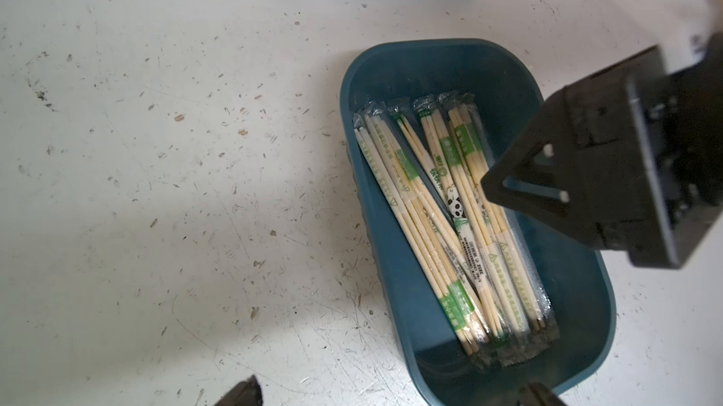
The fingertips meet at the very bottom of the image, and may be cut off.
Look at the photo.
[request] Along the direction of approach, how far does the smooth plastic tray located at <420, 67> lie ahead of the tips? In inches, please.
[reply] 8.1
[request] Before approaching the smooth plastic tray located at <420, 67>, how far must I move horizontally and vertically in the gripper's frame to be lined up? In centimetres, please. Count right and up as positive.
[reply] (2.3, 8.8)
